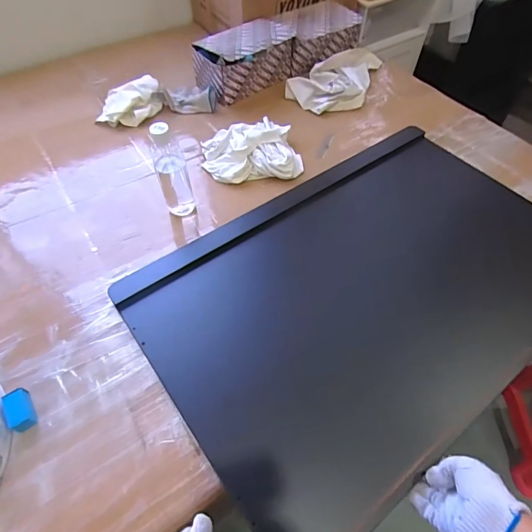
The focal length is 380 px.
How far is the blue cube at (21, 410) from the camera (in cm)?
52.3
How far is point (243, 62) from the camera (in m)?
0.959
